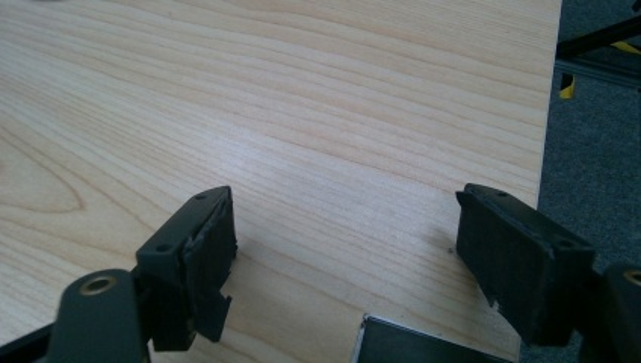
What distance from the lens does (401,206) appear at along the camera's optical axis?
0.370 feet

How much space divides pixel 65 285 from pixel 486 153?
0.149 metres

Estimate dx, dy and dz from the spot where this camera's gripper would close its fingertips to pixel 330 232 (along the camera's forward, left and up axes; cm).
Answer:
(-0.4, 0.5, -0.8)

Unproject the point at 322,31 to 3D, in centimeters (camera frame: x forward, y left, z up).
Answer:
(15.9, -0.2, 7.4)

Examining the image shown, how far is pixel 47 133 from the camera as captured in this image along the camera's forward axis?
0.419 feet

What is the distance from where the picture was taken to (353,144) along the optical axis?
0.125 m

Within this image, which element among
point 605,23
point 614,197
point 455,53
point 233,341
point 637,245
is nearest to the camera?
point 233,341

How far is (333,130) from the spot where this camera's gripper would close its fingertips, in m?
0.033

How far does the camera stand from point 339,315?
0.313 feet

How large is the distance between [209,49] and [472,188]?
13.0 cm

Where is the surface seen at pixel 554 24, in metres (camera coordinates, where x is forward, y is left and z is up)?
(0.162, -0.117, 0.078)

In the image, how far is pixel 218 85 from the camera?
0.462 ft

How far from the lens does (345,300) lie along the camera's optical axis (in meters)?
0.097

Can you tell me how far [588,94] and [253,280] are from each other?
134.9 cm

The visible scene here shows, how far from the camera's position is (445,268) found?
0.102m

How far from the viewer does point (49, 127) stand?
129 millimetres

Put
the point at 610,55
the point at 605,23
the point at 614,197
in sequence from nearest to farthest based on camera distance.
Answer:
the point at 614,197 < the point at 610,55 < the point at 605,23

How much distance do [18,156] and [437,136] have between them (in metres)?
0.159

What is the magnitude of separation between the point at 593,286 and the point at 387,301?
5.0 cm

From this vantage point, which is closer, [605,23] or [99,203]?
[99,203]

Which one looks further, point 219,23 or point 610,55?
point 610,55

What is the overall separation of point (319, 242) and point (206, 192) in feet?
0.130

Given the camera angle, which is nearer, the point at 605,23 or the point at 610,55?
the point at 610,55

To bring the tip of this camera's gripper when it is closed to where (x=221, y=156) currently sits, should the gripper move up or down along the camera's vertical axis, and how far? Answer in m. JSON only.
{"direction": "up", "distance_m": 0.018}

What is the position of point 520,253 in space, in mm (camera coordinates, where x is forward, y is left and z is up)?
(69, -42, -15)

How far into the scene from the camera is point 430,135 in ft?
0.419

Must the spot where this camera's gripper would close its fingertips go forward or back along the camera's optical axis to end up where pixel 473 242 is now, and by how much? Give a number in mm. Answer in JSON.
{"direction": "back", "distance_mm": 28}
